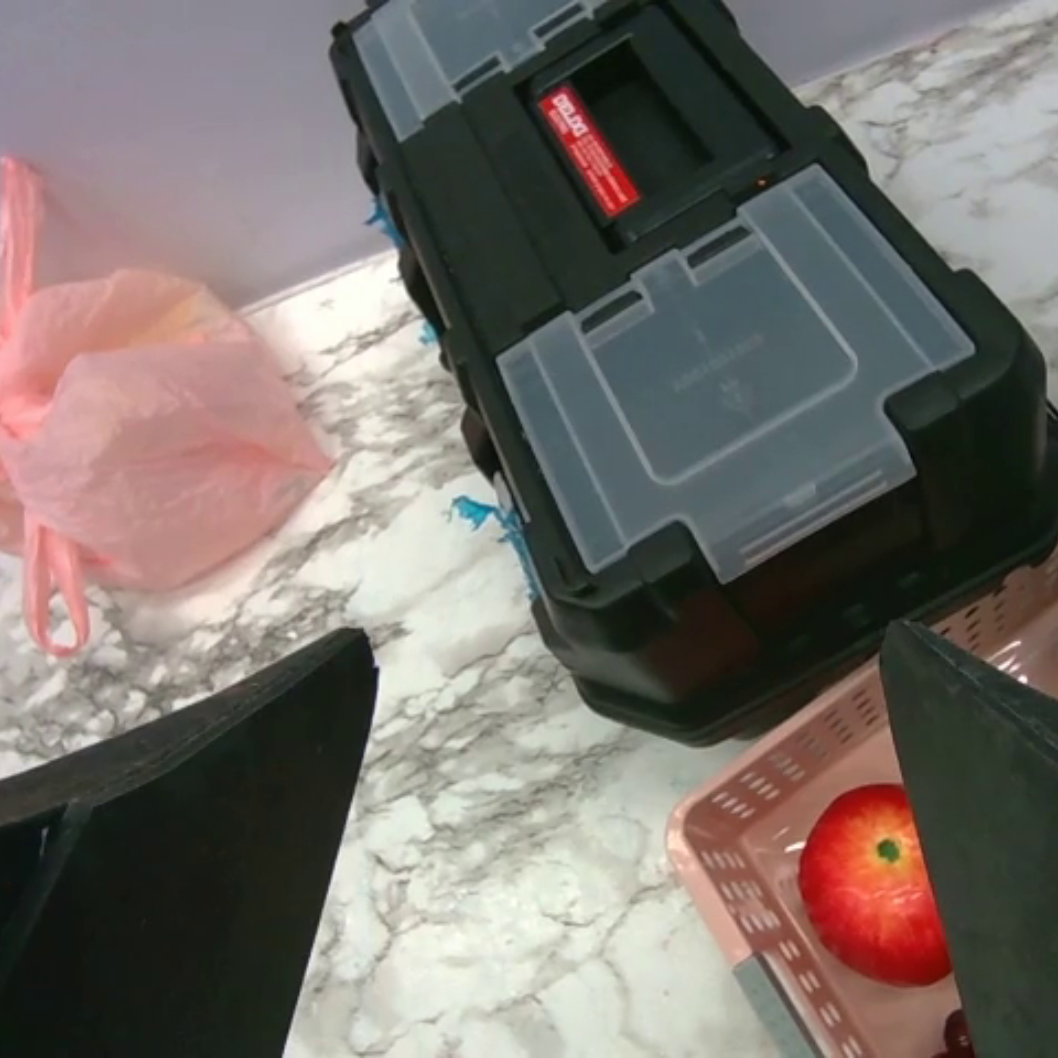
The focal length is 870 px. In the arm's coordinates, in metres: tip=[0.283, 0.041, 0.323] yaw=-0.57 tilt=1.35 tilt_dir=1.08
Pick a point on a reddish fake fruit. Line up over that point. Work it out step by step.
Reddish fake fruit: at (862, 880)
Where the gripper would land: (836, 827)
Offset right in the image ~ 0.009 m
Offset up in the image ~ -0.020 m
Image right, in the arm's axes = (cos(yaw), sin(yaw)) = (cos(-0.57), sin(-0.57)) = (0.842, -0.540)
Image up, in the arm's axes = (-sin(yaw), cos(yaw)) = (0.540, 0.842)
Move = offset right * image right + offset up * image up = 0.009 * (0.842, -0.540) + (-0.020) * (0.540, 0.842) = (-0.003, -0.022) m
New position = tip + move = (0.283, 0.041) + (-0.003, -0.022) = (0.280, 0.019) m
Length of the move = sqrt((-0.003)**2 + (-0.022)**2) = 0.022 m
Lined up to begin with (within 0.02 m)? 0.022 >= 0.02, so no
